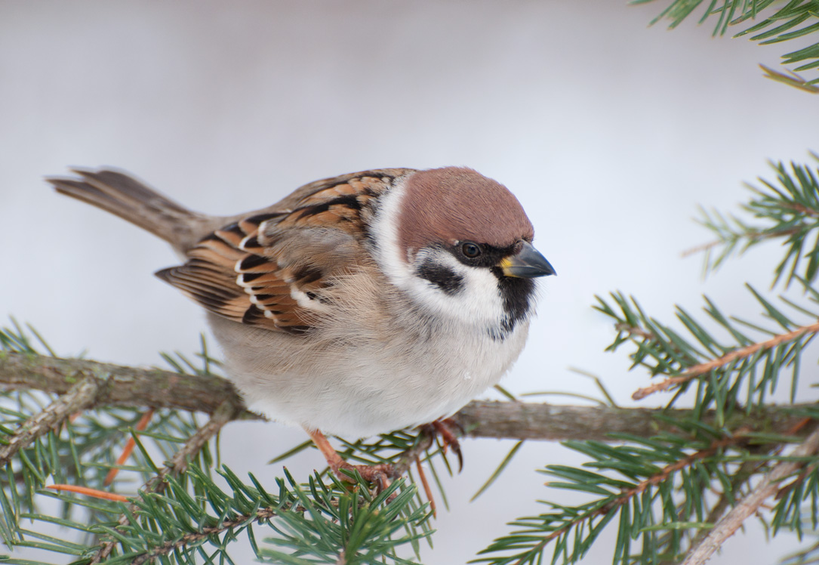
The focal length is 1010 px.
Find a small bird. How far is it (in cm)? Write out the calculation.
Location: (349, 294)
Endpoints: (47, 179), (530, 318)
Span in the image = √((530 − 47)² + (318 − 179)²) = 503 px
True span ≈ 10.8 cm
Depth = focal length × true span / span in the image = 1010 × 10.8 / 503 = 21.7 cm
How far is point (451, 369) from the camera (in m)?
0.209
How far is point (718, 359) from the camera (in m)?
0.187
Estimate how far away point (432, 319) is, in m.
0.214
